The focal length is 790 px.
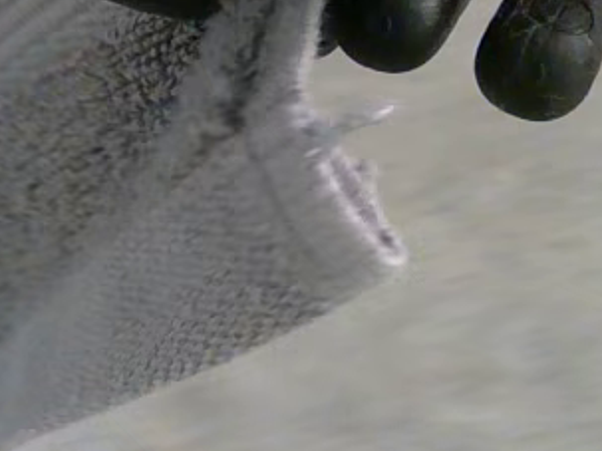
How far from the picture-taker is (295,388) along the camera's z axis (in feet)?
1.862

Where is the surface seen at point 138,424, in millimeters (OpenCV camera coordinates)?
(-115, 139, 574)

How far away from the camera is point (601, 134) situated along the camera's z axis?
548 millimetres

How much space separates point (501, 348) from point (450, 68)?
0.199 metres

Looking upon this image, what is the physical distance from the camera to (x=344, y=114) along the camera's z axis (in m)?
0.553

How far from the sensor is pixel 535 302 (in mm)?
556

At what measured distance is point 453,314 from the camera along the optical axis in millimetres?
560

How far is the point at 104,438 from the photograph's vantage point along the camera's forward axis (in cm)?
57.5

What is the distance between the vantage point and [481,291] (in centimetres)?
55.8

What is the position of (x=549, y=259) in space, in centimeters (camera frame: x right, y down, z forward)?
(17.3, 2.2, 55.4)

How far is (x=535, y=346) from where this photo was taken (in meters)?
0.557

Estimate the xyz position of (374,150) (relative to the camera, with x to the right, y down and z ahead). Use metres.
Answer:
(0.053, -0.055, 0.560)

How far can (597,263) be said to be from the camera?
1.812ft
